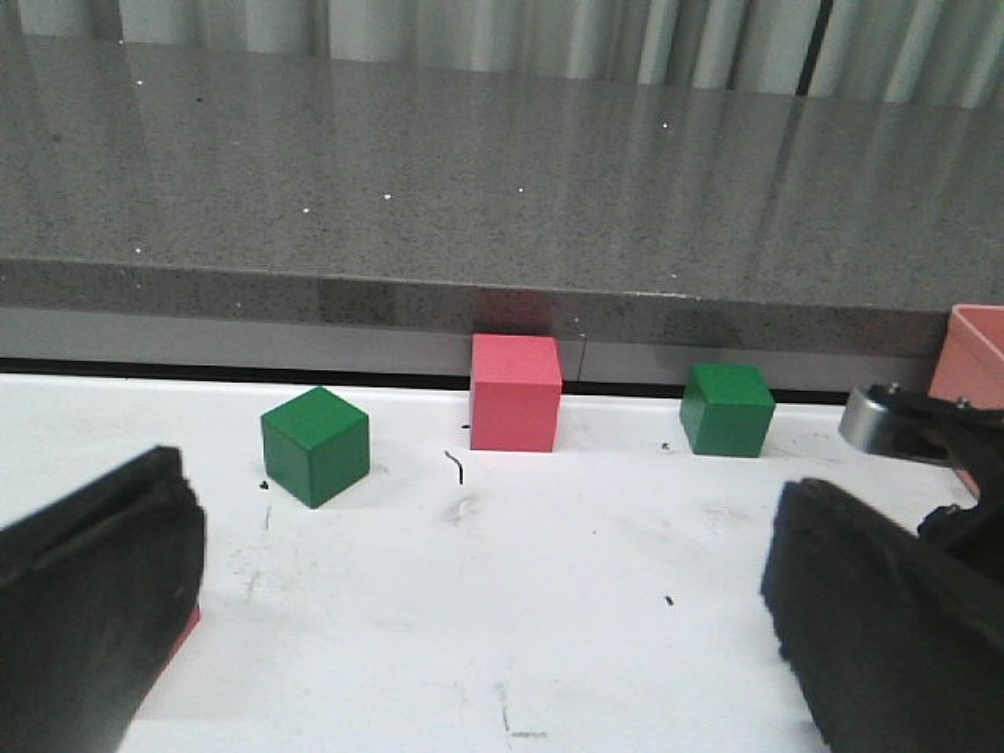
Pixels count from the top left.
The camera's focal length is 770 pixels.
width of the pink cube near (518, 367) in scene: 6.0 cm
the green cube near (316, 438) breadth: 7.4 cm
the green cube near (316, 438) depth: 46.2 cm
